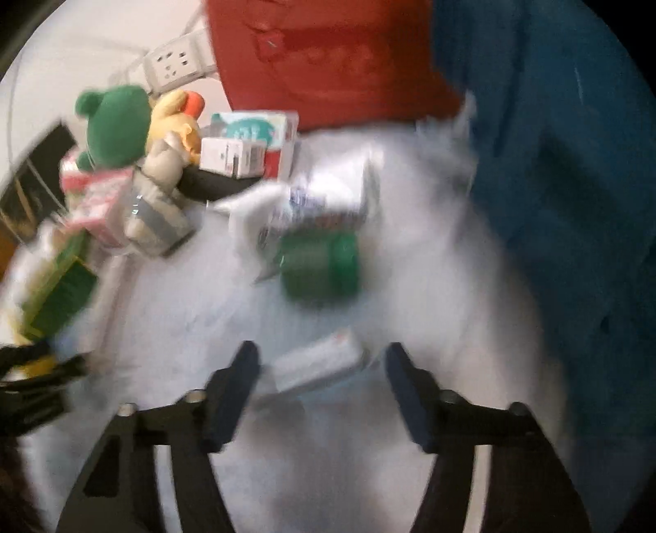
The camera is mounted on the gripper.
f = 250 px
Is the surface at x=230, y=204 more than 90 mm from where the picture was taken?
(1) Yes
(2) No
(1)
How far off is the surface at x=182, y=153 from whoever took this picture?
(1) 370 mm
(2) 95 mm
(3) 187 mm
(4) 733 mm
(3)
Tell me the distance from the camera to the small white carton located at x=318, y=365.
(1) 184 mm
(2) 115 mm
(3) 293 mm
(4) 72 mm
(2)
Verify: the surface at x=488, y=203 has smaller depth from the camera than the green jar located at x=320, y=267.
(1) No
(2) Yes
(1)
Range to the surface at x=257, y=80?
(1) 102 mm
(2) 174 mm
(2)
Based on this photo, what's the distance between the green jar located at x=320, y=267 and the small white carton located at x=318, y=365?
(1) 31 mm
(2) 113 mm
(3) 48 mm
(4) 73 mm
(3)
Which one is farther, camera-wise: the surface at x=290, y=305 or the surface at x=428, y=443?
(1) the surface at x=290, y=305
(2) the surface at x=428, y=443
(1)
